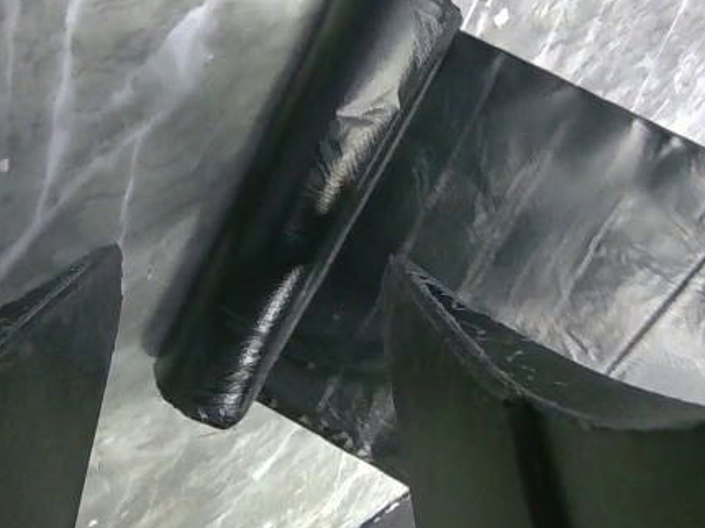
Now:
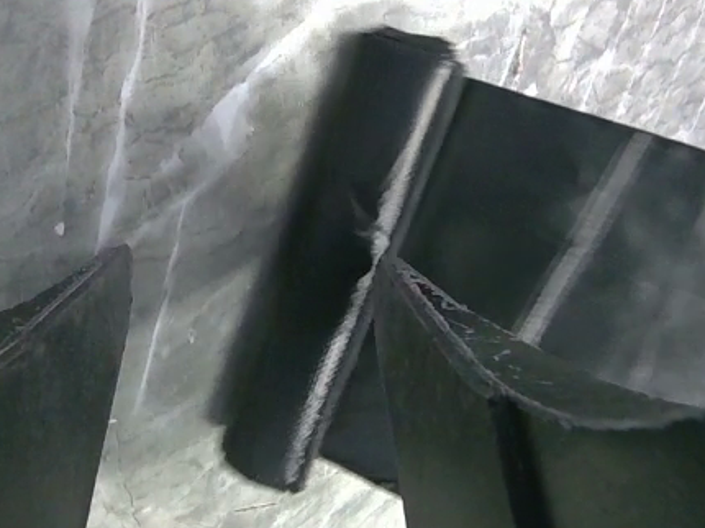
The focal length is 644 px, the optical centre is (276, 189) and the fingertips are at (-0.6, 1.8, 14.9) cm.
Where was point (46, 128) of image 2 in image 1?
out of view
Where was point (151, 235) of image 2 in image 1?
[104, 170]
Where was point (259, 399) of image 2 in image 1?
[208, 337]
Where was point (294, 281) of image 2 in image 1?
[256, 224]
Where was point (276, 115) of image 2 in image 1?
[236, 41]
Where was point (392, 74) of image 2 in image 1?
[381, 8]
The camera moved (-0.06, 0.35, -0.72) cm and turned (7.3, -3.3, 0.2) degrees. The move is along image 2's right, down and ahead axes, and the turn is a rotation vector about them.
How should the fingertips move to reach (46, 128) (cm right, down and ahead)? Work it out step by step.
Same point in image 1: out of view, so can't triangulate
Depth: about 13.3 cm
Right of the camera = (x - centre x) * depth / focal length = (46 - 276) * 13.3 / 644 = -4.8 cm
Down from the camera = (y - centre y) * depth / focal length = (128 - 189) * 13.3 / 644 = -1.3 cm
Offset = (right, down, depth) - fingertips = (-4.8, -1.3, 13.3) - (-0.6, 1.8, 14.9) = (-4.2, -3.1, -1.6) cm
If I closed now, would that point be between the fingertips? no
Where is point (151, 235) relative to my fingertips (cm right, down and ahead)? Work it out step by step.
Same point in image 1: (104, 170)
Lens distortion: small
With the camera's turn undone = (104, 170) rotated by (-7.3, 3.3, -0.2) degrees = (143, 253)
Shift in y = 253 - 235 = 18 px
Pixels from centre = 253 - 189 = 64 px
Depth = (focal length * move down - pixels from centre * move ahead) / shift = (644 * 0.35 - 64 * (-0.72)) / 18 = (225.4 - (-46.08)) / 18 = 271.48 / 18 = 15.1 cm
Right of the camera = (x - centre x) * depth / focal length = (151 - 276) * 15.1 / 644 = -2.9 cm
Down from the camera = (y - centre y) * depth / focal length = (235 - 189) * 15.1 / 644 = 1.1 cm
Offset = (right, down, depth) - fingertips = (-2.9, 1.1, 15.1) - (-0.6, 1.8, 14.9) = (-2.3, -0.7, 0.2) cm
If I closed now, would that point be between the fingertips? maybe
